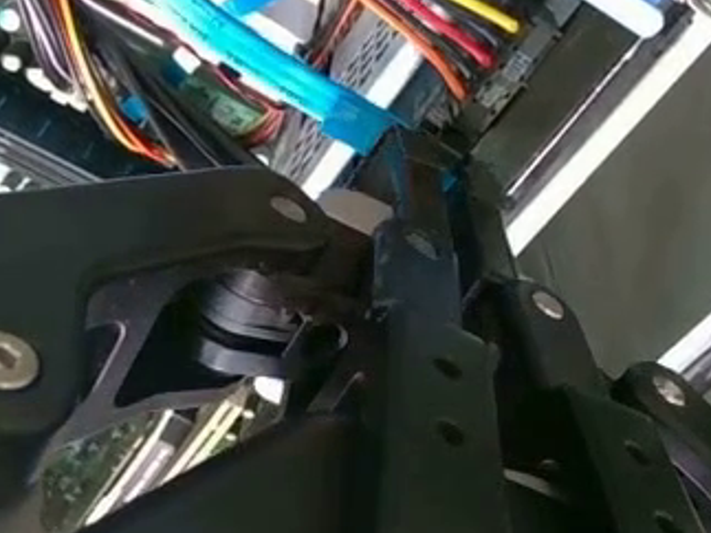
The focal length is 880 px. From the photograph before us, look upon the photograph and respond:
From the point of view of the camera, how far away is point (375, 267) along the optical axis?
111mm

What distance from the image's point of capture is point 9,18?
0.953 ft

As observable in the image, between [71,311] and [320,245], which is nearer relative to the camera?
[71,311]

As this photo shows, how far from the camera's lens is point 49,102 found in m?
0.304

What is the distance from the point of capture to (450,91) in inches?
6.29

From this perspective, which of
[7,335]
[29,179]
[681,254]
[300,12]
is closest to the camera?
[7,335]

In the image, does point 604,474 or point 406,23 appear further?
point 406,23

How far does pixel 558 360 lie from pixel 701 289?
9.0 centimetres

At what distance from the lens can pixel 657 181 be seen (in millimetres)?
249

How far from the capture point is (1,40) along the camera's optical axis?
296mm

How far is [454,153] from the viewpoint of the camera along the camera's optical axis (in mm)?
156

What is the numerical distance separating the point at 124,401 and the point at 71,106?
232mm

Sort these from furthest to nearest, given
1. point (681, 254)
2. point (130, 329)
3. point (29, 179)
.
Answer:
1. point (29, 179)
2. point (681, 254)
3. point (130, 329)

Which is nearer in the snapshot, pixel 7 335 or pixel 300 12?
pixel 7 335

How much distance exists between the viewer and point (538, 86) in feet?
0.527

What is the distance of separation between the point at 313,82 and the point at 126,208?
0.229ft

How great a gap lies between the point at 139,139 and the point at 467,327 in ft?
0.603

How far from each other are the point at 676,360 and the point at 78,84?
0.191 m

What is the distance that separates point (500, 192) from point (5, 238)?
0.298 ft

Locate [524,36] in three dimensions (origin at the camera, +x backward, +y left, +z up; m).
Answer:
(-0.147, -0.029, 0.039)

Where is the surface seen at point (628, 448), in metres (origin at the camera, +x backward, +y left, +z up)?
(-0.094, -0.029, -0.020)

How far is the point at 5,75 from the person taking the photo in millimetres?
300

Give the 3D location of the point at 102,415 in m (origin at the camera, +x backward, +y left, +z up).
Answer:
(-0.096, 0.028, -0.016)
